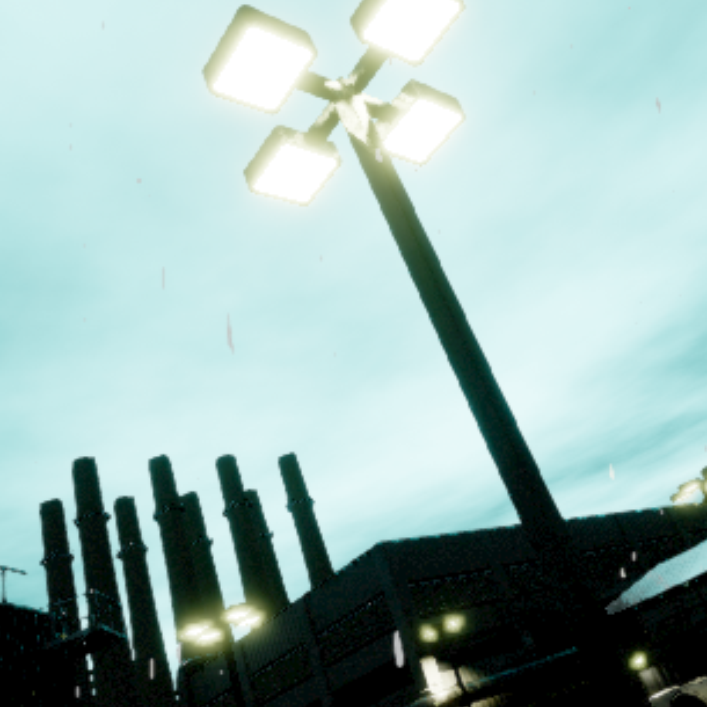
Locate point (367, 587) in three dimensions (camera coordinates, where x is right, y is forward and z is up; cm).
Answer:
(85, 4167, -1282)

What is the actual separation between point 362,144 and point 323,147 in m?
0.90

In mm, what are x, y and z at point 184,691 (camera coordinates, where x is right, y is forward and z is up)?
(-11877, 53903, -23760)

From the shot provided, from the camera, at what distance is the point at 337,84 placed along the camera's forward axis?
6.33 m

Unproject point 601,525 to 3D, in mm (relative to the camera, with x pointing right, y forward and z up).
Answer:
(18318, 54633, -12415)

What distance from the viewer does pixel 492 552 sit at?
1798 inches

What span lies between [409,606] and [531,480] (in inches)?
1458

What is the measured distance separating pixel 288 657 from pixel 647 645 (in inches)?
834

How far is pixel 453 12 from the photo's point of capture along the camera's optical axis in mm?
5907

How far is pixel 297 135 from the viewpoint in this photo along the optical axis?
6.72 meters

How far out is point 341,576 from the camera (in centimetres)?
4339

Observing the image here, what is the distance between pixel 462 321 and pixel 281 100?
2501mm

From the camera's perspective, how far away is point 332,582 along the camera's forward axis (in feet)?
144

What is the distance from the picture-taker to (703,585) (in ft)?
121

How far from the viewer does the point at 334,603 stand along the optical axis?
43687 millimetres

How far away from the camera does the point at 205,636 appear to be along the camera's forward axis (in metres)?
22.1

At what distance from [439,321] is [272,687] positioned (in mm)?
47974
